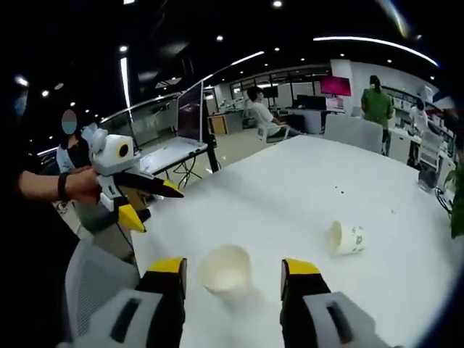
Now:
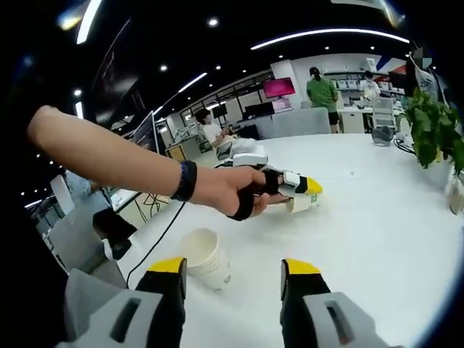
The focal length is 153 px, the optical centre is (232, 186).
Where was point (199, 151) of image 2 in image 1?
[241, 126]
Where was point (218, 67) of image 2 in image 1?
[277, 49]
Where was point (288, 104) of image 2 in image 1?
[341, 104]
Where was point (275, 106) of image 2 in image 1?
[328, 104]
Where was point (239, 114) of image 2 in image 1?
[289, 101]
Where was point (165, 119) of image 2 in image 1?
[213, 88]
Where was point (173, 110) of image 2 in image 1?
[223, 80]
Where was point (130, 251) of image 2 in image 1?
[147, 224]
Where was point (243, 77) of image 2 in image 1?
[300, 65]
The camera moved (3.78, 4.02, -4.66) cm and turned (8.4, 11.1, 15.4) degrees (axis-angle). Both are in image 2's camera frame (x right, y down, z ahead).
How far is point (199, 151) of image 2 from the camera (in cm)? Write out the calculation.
In image 1: (241, 126)
Lens distortion: small
Without the rotation = (241, 126) rotated by (-8.4, -11.1, -15.4) degrees = (199, 153)
Shift in y = 153 - 151 = 2 px, too small to triangulate
Estimated depth: about 505.0 cm
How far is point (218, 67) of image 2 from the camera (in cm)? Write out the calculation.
In image 1: (277, 49)
Lens distortion: too large to triangulate
Estimated depth: about 313.1 cm
